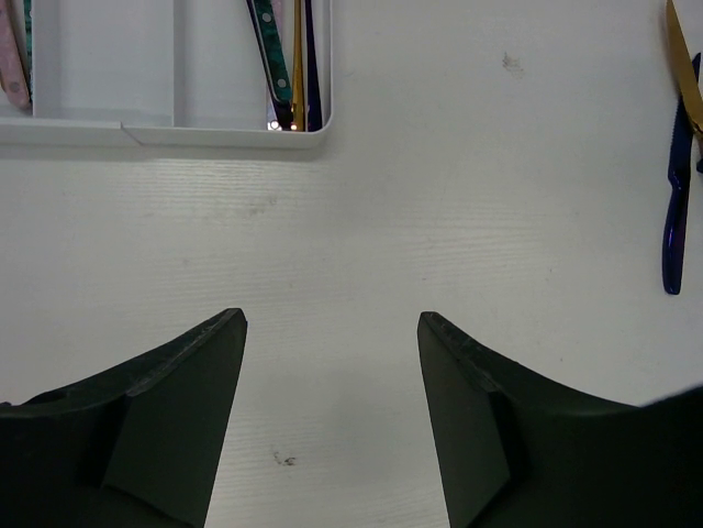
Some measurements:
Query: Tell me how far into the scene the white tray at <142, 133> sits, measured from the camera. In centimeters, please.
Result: The depth is 27.4 cm.
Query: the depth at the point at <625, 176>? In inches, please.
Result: 14.2 in or so.
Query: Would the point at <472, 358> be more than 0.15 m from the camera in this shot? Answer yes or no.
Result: No.
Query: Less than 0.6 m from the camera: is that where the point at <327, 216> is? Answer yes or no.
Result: Yes.
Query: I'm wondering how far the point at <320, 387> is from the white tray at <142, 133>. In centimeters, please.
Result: Somewhere around 21.2 cm.
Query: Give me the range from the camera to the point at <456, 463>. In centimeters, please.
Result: About 10.1 cm from the camera.
